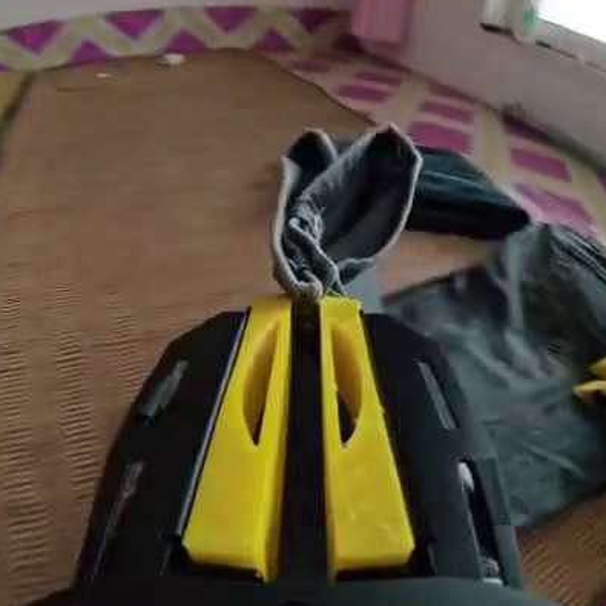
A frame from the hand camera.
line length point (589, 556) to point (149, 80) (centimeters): 170
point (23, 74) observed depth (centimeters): 143
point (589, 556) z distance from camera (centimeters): 35
